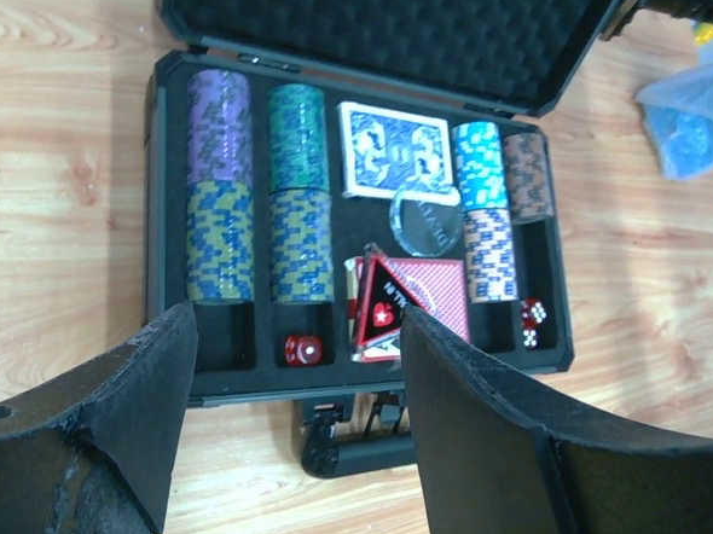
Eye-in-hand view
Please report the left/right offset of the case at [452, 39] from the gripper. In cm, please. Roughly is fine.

Right by 11 centimetres

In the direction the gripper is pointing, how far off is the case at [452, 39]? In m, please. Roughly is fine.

~0.29 metres

